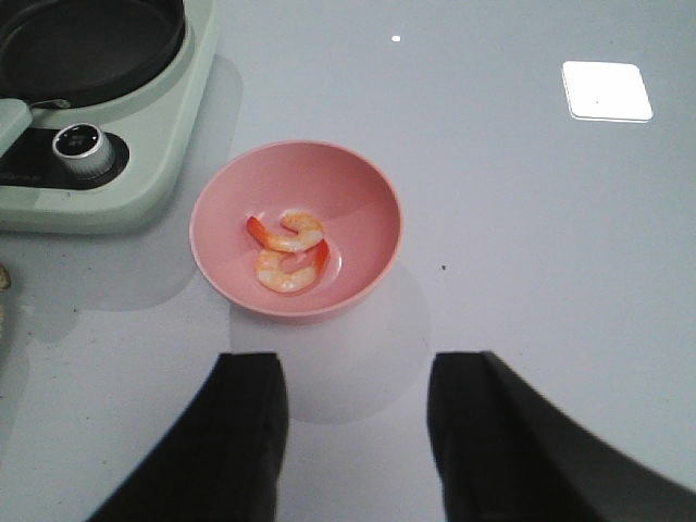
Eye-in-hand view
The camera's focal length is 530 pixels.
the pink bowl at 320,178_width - 132mm
